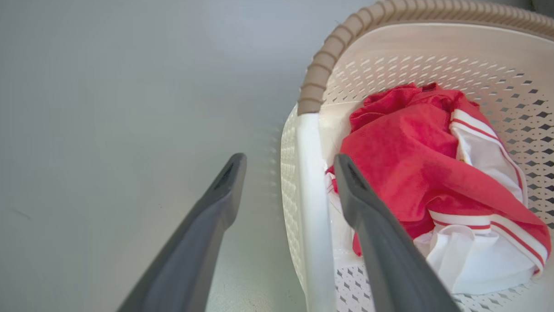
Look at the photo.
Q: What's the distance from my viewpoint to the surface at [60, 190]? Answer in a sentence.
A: The photo places the surface at [60, 190] at a depth of 18.9 cm.
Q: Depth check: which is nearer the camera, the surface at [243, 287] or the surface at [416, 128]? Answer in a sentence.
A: When the surface at [243, 287] and the surface at [416, 128] are compared by distance to the camera, the closer is the surface at [416, 128].
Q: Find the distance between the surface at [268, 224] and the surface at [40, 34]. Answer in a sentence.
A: Measured in 3D, the distance from the surface at [268, 224] to the surface at [40, 34] is 27.1 cm.
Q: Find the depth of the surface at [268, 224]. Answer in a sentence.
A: In camera coordinates, the surface at [268, 224] has a depth of 22.9 cm.
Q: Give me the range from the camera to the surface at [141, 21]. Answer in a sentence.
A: From the lens, the surface at [141, 21] is about 20.3 cm away.
